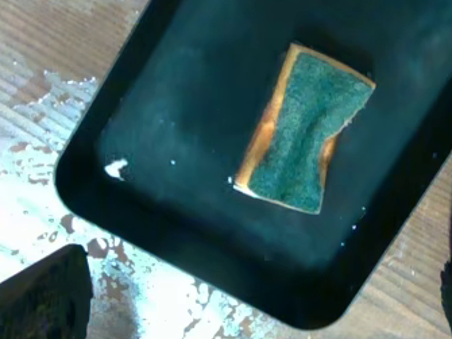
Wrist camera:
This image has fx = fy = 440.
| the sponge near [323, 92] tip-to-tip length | 8.9 centimeters |
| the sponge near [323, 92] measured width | 4.6 centimeters |
